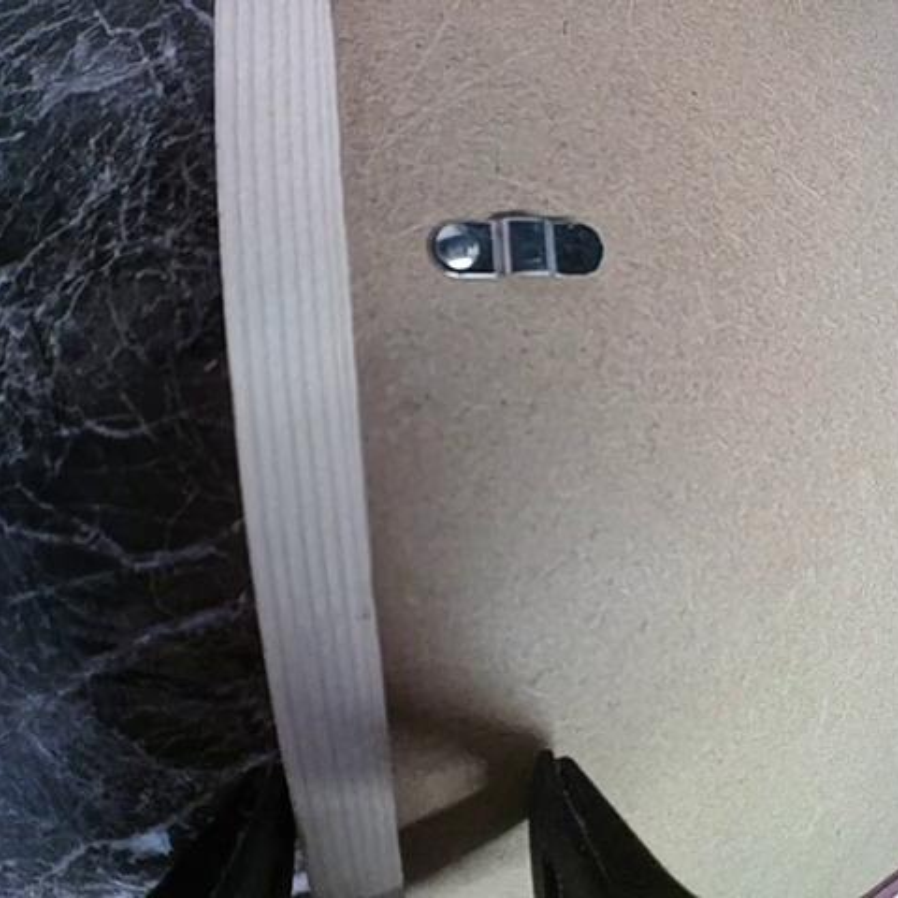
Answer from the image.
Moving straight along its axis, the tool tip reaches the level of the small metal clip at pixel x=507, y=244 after 0.030 m.
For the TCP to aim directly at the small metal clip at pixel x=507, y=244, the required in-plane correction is 0.013 m to the right and 0.078 m up.
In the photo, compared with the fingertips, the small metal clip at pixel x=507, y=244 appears higher.
